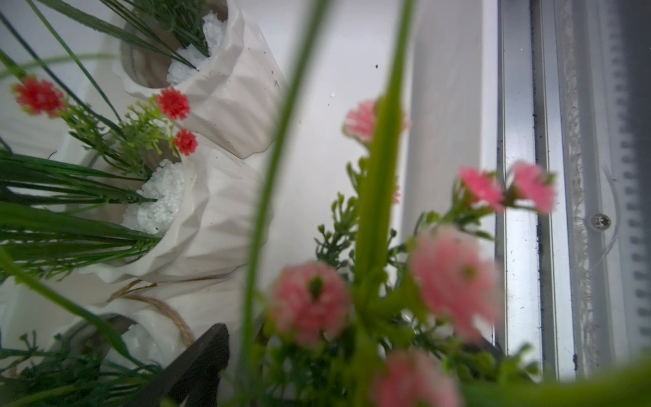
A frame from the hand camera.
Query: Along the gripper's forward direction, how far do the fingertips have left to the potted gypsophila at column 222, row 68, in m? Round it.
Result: 0.08 m
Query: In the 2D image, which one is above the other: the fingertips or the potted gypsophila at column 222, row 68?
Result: The potted gypsophila at column 222, row 68
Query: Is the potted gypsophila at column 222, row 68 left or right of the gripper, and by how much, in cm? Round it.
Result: Left: 6 cm
